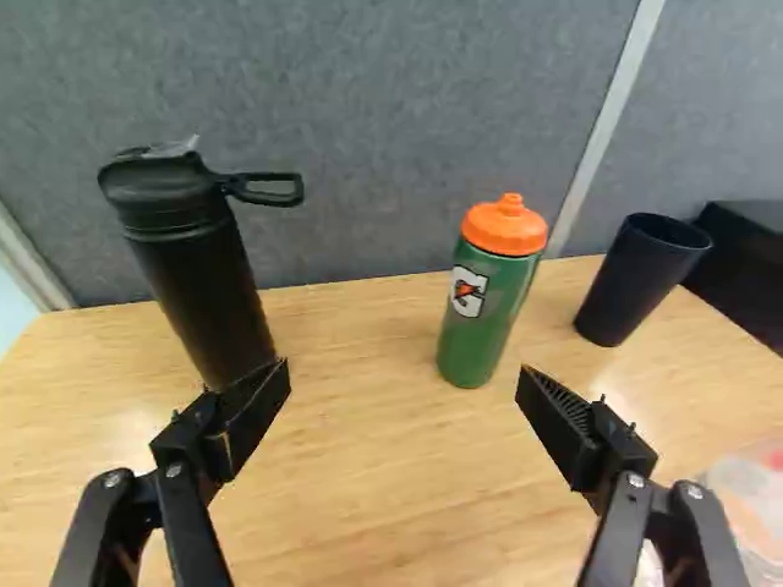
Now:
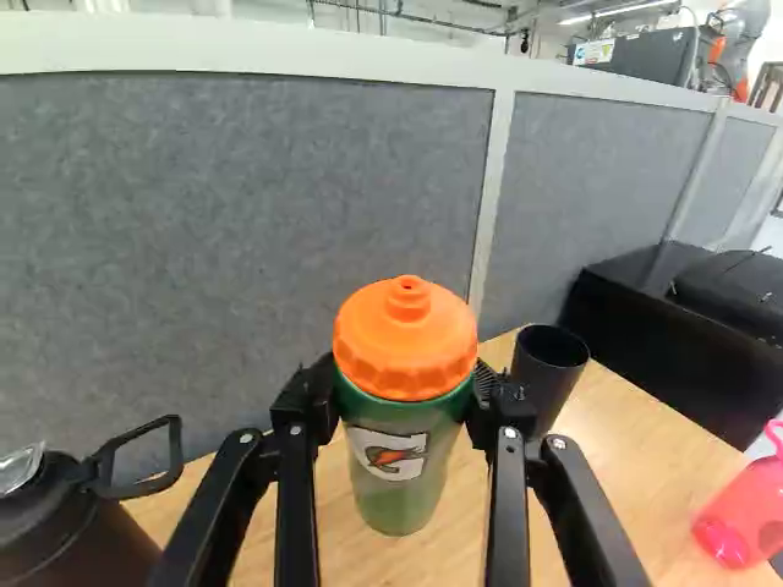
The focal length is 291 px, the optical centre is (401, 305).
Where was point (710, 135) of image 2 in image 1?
out of view
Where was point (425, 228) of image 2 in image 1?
[541, 92]
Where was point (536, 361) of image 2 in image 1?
[647, 238]
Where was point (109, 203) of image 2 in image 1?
out of view
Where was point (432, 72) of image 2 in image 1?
out of view
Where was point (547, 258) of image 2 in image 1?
[671, 175]
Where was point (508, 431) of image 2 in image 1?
moved
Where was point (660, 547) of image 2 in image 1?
[726, 459]
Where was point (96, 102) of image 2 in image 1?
out of view
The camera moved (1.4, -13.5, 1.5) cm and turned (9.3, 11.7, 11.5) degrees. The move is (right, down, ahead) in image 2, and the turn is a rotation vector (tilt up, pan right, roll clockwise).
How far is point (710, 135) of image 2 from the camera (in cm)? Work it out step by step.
Match in image 1: out of view, so can't triangulate
Estimated depth ≈ 81.8 cm
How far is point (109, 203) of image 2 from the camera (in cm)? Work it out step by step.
Match in image 1: out of view, so can't triangulate
Estimated depth ≈ 27.7 cm
